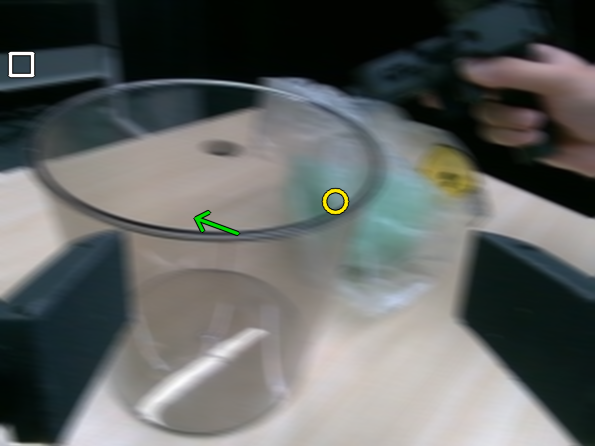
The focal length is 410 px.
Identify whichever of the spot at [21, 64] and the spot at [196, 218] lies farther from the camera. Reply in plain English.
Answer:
The spot at [21, 64] is more distant.
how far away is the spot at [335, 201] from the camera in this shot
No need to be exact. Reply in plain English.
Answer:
22 centimetres, roughly.
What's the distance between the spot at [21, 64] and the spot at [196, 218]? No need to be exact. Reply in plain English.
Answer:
That's roughly 186 centimetres.
